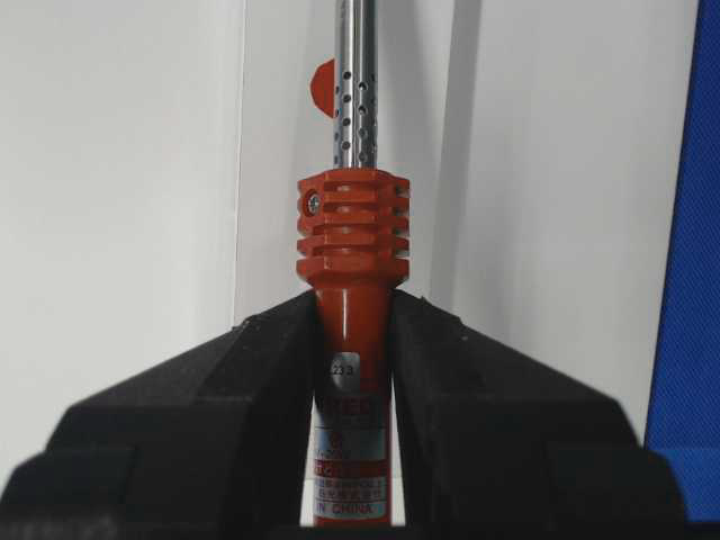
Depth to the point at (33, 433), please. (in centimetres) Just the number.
22.2
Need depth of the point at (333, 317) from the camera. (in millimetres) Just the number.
149
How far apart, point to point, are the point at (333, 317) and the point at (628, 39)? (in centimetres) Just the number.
14.8
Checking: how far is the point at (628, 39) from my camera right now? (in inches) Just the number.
9.1
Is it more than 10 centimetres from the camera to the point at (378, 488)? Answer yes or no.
yes
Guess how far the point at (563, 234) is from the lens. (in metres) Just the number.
0.240
